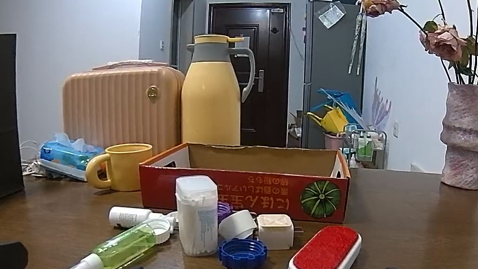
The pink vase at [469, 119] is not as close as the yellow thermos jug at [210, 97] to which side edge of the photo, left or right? left
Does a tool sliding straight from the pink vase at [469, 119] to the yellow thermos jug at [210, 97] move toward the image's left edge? yes
